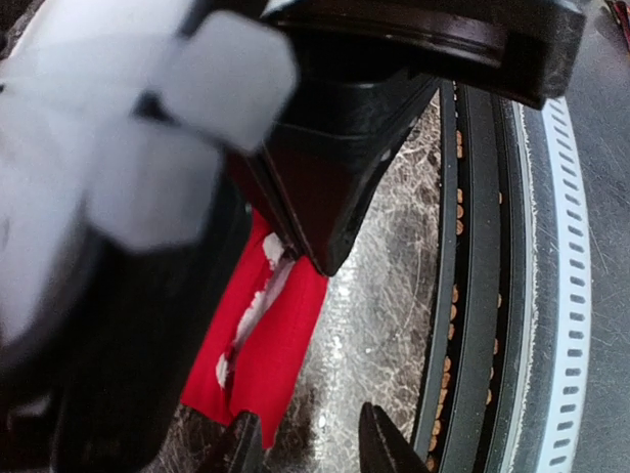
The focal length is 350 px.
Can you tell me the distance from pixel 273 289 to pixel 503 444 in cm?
14.1

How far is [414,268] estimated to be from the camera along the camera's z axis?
150mm

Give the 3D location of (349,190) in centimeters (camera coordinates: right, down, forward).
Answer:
(0.6, -0.9, 6.5)

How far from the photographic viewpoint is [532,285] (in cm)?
16.2

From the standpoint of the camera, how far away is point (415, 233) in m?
0.155

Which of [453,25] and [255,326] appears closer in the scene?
[453,25]

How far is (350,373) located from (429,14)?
0.410 ft

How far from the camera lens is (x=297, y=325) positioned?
116 millimetres

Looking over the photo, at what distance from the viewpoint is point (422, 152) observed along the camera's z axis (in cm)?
16.8

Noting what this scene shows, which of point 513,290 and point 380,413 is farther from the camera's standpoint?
point 513,290

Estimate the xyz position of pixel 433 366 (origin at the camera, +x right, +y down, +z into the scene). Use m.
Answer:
(0.052, 0.056, 0.141)

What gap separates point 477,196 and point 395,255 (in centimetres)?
6.1

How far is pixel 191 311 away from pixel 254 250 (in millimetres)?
88

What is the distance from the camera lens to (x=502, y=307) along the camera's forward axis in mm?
159

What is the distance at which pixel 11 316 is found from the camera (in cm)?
1.9

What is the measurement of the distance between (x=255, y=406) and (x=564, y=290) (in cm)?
17.8

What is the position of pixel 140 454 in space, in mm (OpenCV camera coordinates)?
(-22, 28, 35)

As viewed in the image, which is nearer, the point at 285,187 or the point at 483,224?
the point at 285,187

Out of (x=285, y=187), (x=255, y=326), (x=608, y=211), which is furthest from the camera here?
(x=608, y=211)

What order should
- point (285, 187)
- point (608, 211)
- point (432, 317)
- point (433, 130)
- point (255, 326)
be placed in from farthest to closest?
1. point (608, 211)
2. point (433, 130)
3. point (432, 317)
4. point (255, 326)
5. point (285, 187)

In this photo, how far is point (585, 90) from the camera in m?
0.241

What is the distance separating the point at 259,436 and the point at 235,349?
1.50 inches

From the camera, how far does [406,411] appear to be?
133 millimetres
